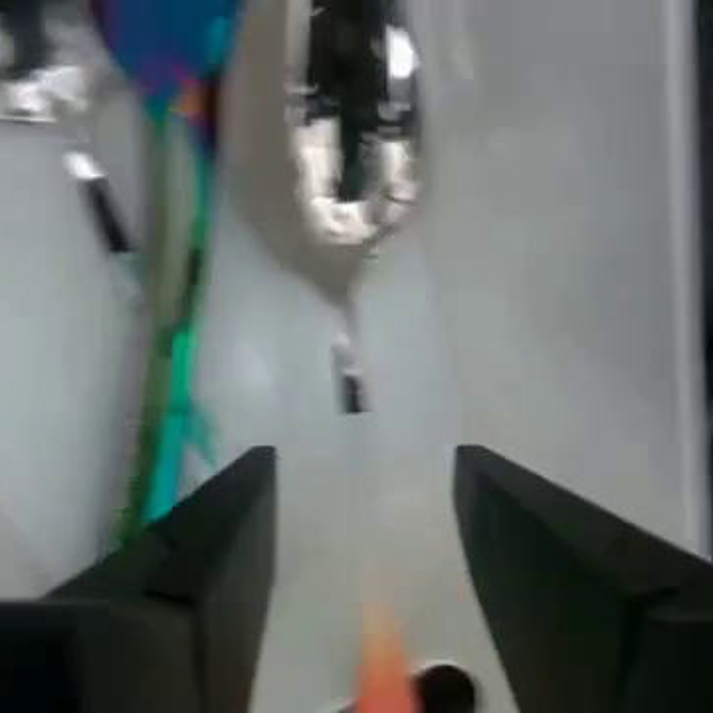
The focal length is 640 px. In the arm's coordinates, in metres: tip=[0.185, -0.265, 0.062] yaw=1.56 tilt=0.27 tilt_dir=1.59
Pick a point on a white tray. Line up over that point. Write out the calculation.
White tray: at (557, 238)
Spot straight below the gripper: (287, 364)
Offset right in the picture ≈ 0.072 m
Offset up in the picture ≈ 0.028 m
Picture right, in the arm's axes = (cos(yaw), sin(yaw)) = (cos(1.56), sin(1.56)) = (0.011, 1.000)
Picture up, in the arm's axes = (-sin(yaw), cos(yaw)) = (-1.000, 0.011)
Move = offset right × picture right + offset up × picture up = 0.072 × (0.011, 1.000) + 0.028 × (-1.000, 0.011) = (-0.027, 0.072) m
Goal = tip + move = (0.185, -0.265) + (-0.027, 0.072) = (0.158, -0.193) m
Distance to move = √((-0.027)² + 0.072²) = 0.077 m
Lined up already (within 0.02 m)? 0.077 ≥ 0.02, so no
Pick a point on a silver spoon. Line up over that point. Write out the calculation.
Silver spoon: at (349, 119)
Spot straight below the gripper: (287, 364)
Offset right in the picture ≈ 0.010 m
Offset up in the picture ≈ 0.056 m
Picture right, in the arm's axes = (cos(yaw), sin(yaw)) = (cos(1.56), sin(1.56)) = (0.011, 1.000)
Picture up, in the arm's axes = (-sin(yaw), cos(yaw)) = (-1.000, 0.011)
Move = offset right × picture right + offset up × picture up = 0.010 × (0.011, 1.000) + 0.056 × (-1.000, 0.011) = (-0.056, 0.011) m
Goal = tip + move = (0.185, -0.265) + (-0.056, 0.011) = (0.129, -0.254) m
Distance to move = √((-0.056)² + 0.011²) = 0.057 m
Lined up already (within 0.02 m)? 0.057 ≥ 0.02, so no
